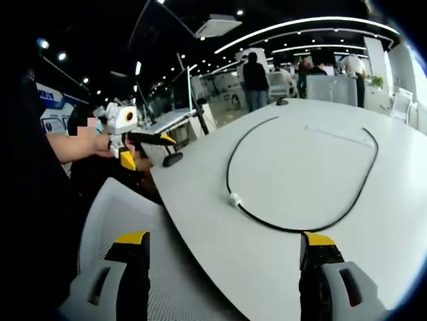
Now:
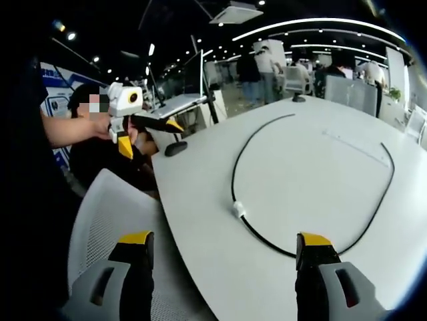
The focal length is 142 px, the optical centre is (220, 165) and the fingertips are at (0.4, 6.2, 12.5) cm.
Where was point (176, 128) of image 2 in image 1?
[170, 141]
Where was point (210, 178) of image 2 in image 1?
[207, 179]
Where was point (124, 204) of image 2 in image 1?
[131, 209]
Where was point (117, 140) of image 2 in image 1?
[119, 154]
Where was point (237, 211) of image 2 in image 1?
[234, 200]
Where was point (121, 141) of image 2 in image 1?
[124, 155]
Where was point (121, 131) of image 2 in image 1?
[122, 147]
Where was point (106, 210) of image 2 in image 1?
[115, 215]
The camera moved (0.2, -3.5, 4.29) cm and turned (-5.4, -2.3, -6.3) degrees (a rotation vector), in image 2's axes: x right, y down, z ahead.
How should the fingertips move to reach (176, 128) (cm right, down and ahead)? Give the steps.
In image 1: (170, 141)
Lens distortion: small
With the camera's turn undone = (170, 141) rotated by (5.4, 2.3, 6.3) degrees = (179, 122)
Parallax in y = 122 − 128 = -6 px, too small to triangulate
Estimated depth ≈ 31.9 cm
Right of the camera ≈ -10.4 cm
Down from the camera ≈ -9.1 cm
From the fingertips = (right, down, depth) − fingertips = (-10.4, -9.1, 31.9) − (0.4, 6.2, 12.5) = (-10.8, -15.3, 19.4) cm
Between the fingers? no
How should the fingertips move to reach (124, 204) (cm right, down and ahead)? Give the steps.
In image 1: (131, 209)
Lens distortion: too large to triangulate
Estimated depth ≈ 26.5 cm
Right of the camera ≈ -22.2 cm
Down from the camera ≈ 9.0 cm
From the fingertips = (right, down, depth) − fingertips = (-22.2, 9.0, 26.5) − (0.4, 6.2, 12.5) = (-22.6, 2.8, 14.0) cm
Between the fingers? no
